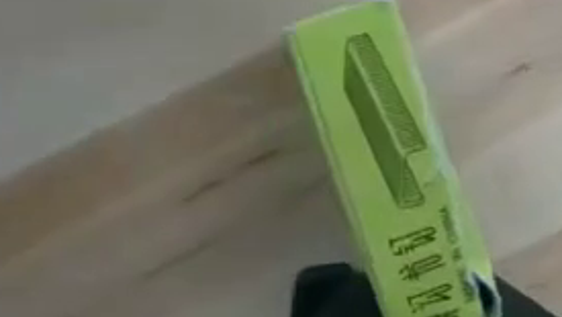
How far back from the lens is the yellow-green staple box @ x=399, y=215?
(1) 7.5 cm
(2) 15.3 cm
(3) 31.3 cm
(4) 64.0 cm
(1) 7.5 cm
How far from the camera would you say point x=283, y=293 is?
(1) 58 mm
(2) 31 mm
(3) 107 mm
(3) 107 mm
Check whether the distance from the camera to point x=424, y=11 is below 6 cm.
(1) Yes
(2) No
(2) No
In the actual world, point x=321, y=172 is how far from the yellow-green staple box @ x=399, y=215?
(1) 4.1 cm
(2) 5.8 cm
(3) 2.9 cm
(3) 2.9 cm
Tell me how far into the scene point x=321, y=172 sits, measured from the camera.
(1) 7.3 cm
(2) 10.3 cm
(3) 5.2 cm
(2) 10.3 cm
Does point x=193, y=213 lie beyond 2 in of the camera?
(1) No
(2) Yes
(2) Yes
